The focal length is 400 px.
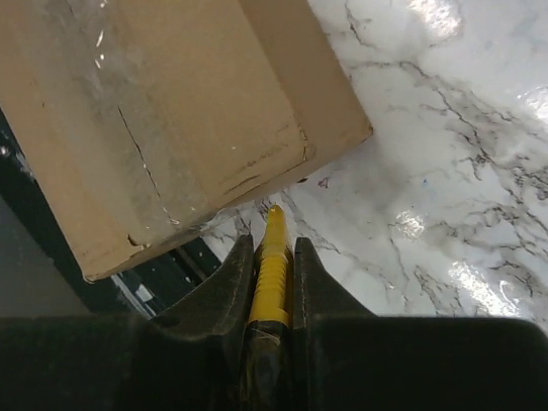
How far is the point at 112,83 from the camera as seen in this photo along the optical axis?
0.190 m

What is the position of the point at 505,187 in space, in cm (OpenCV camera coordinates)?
(13.0, -1.0, 21.5)

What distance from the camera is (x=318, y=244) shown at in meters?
0.275

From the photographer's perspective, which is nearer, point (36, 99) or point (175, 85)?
point (175, 85)

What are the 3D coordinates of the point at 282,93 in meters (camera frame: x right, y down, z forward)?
(0.003, -0.043, 0.151)

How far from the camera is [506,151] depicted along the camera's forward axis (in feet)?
0.691

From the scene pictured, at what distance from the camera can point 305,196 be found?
10.69 inches

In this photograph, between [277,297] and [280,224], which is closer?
[277,297]

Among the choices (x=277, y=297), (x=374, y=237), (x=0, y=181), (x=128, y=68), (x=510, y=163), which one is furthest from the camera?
(x=0, y=181)

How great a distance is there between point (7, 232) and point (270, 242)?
41.1 centimetres

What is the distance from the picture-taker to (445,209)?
0.232 meters

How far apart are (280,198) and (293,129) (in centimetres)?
13.1

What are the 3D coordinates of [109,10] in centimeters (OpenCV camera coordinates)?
(-7.5, -8.9, 18.1)

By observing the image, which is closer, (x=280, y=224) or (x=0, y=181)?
(x=280, y=224)

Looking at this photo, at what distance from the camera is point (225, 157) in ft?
0.554

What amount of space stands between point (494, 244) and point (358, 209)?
8.3cm

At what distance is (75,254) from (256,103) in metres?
0.144

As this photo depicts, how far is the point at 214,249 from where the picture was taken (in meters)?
0.318

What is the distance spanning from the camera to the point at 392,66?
0.228 metres

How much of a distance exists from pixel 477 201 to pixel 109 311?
13.16 inches

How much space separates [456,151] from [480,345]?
21.3 cm

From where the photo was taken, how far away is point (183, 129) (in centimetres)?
17.6

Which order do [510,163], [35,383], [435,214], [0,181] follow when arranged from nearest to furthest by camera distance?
[35,383] < [510,163] < [435,214] < [0,181]
